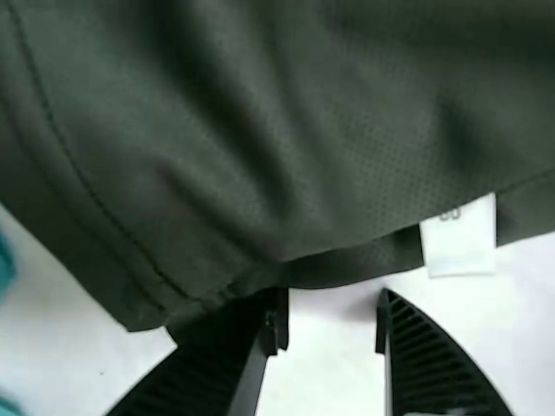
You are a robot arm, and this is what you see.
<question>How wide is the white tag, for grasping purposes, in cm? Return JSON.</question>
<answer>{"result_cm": 1.8}</answer>
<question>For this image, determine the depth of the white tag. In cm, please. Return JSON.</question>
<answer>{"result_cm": 10.7}</answer>
